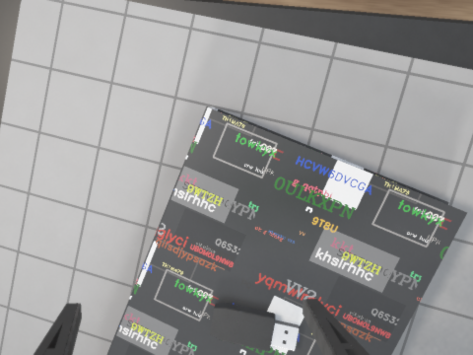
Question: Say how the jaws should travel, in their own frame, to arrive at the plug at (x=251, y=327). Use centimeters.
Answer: Move 3.6 centimetres to the right, 6.2 centimetres down and 8.4 centimetres forward.

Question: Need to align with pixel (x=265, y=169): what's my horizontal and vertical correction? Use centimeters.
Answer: The move is 4.3 centimetres to the right and 1.5 centimetres up.

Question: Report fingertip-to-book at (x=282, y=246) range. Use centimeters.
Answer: Looks like 11.0 centimetres.

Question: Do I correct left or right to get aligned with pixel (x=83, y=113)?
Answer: I'm going with left.

